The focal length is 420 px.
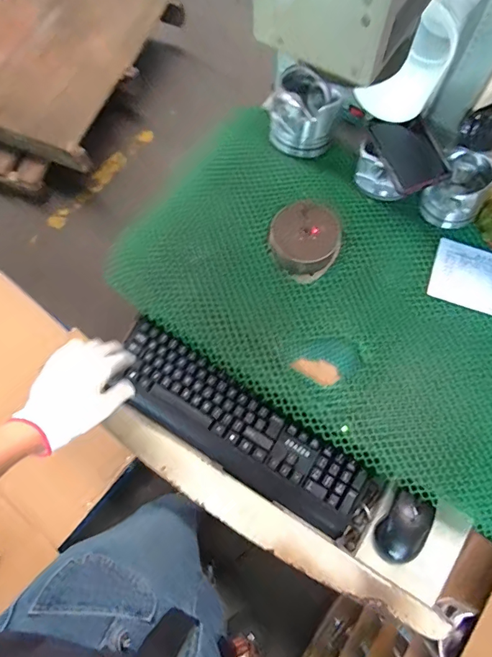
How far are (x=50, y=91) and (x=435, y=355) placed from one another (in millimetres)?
1611

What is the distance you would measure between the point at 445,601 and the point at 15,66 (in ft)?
6.59

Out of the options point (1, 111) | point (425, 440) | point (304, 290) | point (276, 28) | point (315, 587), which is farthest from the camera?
point (1, 111)

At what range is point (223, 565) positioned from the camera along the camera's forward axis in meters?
1.22

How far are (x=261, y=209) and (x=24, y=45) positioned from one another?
1.47 meters

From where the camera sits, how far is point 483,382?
58.5 cm

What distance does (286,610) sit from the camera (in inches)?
45.36

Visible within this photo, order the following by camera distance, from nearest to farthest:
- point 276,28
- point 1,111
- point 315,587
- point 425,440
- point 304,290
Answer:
point 276,28
point 425,440
point 304,290
point 315,587
point 1,111

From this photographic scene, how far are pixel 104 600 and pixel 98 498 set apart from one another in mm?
785

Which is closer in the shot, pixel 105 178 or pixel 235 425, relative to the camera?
pixel 235 425

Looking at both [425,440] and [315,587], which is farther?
[315,587]

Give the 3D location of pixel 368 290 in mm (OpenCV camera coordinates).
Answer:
(182, -56, 627)

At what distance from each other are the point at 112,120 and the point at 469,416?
63.35 inches

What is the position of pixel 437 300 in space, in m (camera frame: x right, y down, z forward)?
(0.283, -0.041, 0.626)

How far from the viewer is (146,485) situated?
4.226ft

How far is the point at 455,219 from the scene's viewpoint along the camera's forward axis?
26.15 inches

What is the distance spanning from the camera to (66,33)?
62.17 inches

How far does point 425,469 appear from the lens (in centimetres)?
55.5

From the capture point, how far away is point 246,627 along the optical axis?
3.769 feet

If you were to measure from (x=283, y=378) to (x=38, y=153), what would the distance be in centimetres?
138.7

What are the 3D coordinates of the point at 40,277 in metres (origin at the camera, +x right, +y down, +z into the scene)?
(-0.789, -0.196, 1.619)

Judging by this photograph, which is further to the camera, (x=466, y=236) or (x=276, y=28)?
(x=466, y=236)

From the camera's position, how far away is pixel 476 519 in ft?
1.77
